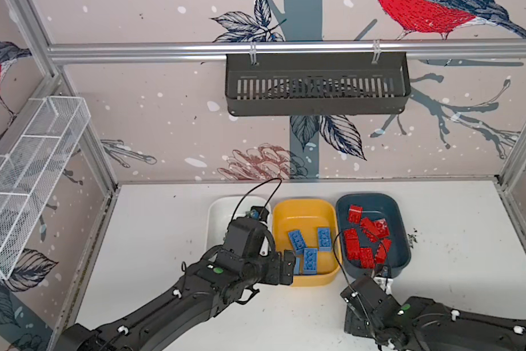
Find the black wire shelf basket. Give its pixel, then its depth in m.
(285, 85), 1.081 m
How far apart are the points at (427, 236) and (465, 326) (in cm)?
56.2
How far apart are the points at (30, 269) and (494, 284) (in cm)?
107.6
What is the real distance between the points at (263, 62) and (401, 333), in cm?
65.6
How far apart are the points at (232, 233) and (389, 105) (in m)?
0.496
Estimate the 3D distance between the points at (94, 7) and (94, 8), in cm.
0.2
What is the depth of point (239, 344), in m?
0.919
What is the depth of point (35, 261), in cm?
92.8
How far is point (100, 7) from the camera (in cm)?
90.1
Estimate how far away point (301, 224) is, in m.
1.105
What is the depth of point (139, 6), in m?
0.893
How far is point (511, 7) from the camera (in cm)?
90.6
